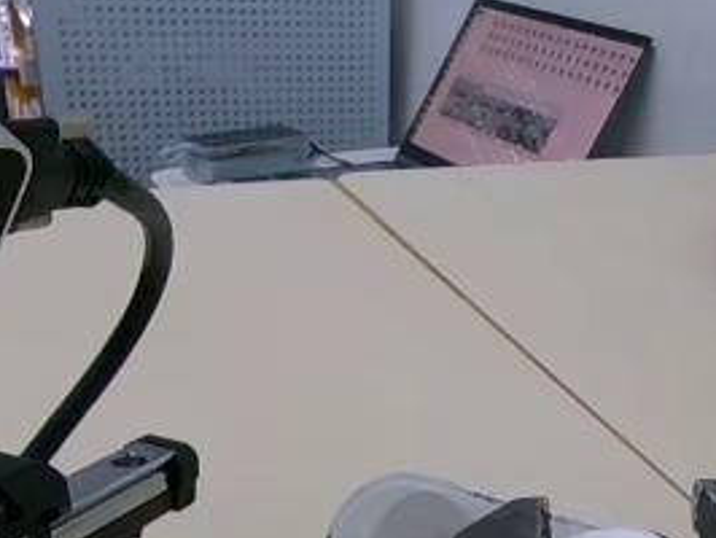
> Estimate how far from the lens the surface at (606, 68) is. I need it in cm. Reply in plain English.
Depth: 110.1cm.
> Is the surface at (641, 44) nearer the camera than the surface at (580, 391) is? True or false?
False.
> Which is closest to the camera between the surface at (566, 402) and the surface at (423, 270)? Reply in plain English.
The surface at (566, 402) is nearer.
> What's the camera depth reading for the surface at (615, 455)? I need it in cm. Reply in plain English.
40.5cm or so.
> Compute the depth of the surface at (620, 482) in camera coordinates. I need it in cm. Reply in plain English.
38.4cm.
